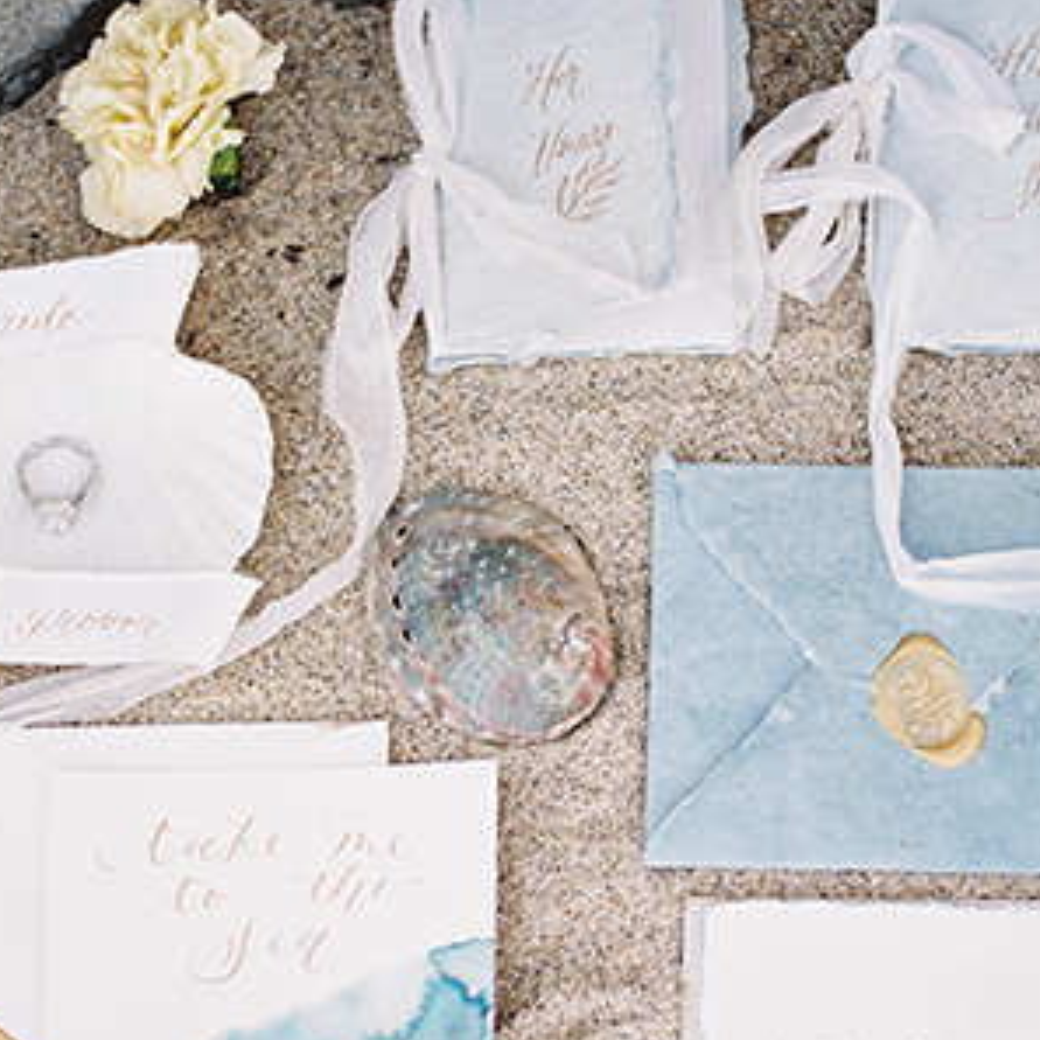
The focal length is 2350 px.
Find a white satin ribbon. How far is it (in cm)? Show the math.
Position in the image: (358, 351)
Opposite edges: (78, 723), (463, 15)
Size in pixels = sqrt((463 - 78)**2 + (723 - 15)**2) = 806 px
True size ~ 21.8 cm
Distance = focal length * true size / size in pixels = 2350 * 21.8 / 806 = 63.6 cm
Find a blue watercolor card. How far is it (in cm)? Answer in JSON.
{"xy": [271, 1024], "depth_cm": 63.0}
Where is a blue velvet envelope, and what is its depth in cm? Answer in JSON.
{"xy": [845, 618], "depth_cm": 62.3}
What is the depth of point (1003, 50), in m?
0.621
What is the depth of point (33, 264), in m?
0.660
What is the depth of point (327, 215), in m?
0.657
